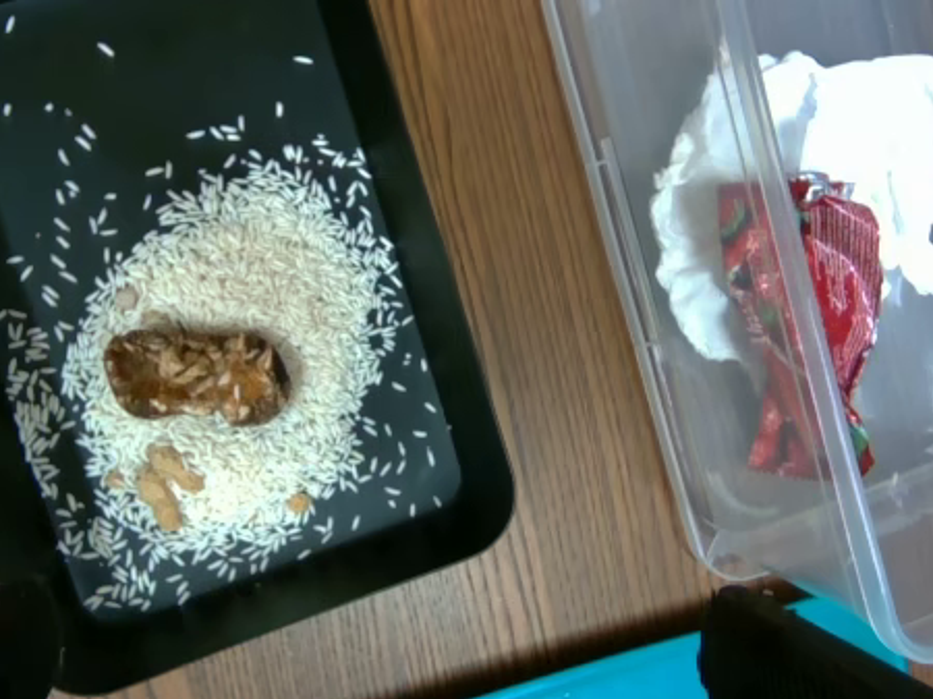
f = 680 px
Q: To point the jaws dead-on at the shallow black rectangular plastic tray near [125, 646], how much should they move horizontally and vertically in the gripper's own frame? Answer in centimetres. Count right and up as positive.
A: [-10.2, -14.2]
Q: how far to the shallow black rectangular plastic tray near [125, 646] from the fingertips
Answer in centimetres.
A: 21.2
